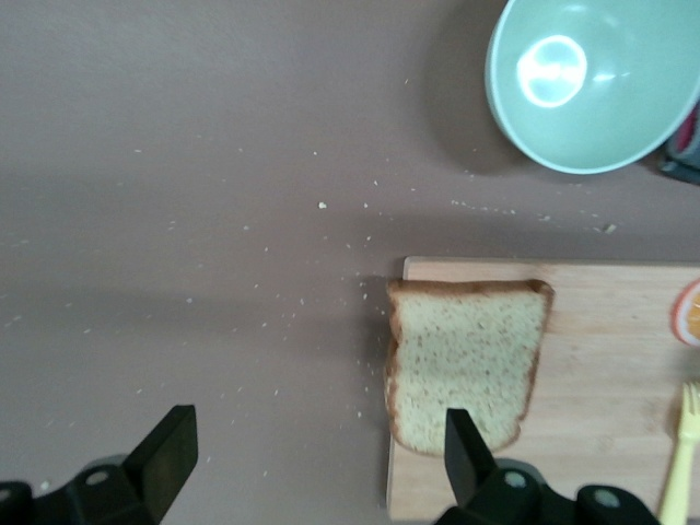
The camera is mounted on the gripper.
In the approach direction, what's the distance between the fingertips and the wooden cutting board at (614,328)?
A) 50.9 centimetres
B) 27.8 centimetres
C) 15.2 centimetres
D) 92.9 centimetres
C)

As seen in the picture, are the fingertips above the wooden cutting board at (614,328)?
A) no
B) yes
A)

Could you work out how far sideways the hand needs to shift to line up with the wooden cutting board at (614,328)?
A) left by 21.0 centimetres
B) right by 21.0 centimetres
B)

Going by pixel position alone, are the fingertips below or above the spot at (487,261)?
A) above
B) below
B)

